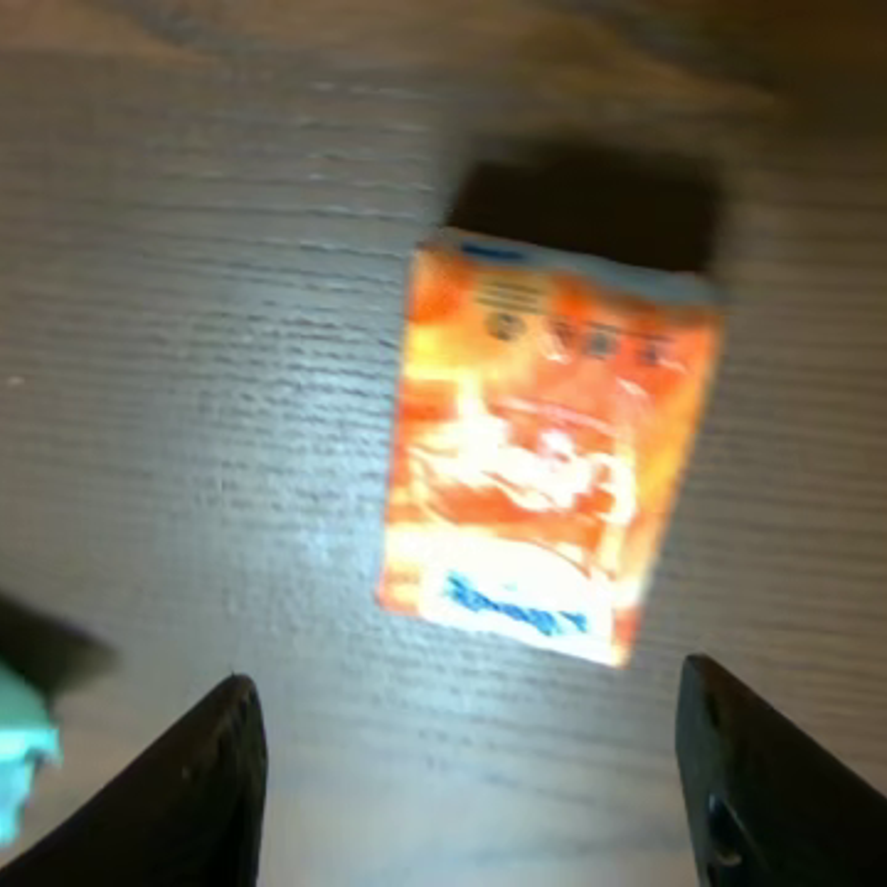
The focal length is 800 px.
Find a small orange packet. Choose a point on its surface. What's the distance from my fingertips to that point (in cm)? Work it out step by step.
Where the fingertips would meet: at (449, 733), depth ≈ 9.5 cm
Small orange packet: at (560, 341), depth ≈ 12.8 cm
Forward = object depth - fingertip depth = 12.8 - 9.5 = 3.3 cm
Right of the fingertips ≈ 1.8 cm
Down from the fingertips ≈ -5.1 cm
Total distance = √(forward² + right² + down²) = √(3.3² + 1.8² + (-5.1)²) = 6.3 cm
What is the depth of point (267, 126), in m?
0.147
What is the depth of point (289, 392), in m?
0.171
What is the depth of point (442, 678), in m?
0.201
